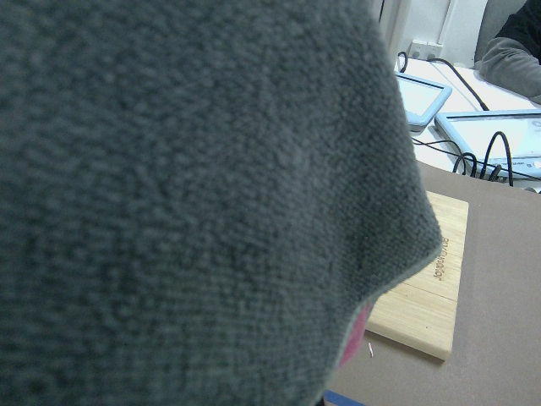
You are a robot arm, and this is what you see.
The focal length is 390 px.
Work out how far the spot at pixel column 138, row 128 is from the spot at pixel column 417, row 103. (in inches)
37.1
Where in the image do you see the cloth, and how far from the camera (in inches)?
column 169, row 170, 3.5 inches
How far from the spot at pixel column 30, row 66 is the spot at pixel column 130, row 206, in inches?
1.3
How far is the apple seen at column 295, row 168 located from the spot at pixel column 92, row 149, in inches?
Can't see any apple.
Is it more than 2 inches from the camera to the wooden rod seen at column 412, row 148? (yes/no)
No wooden rod in view.
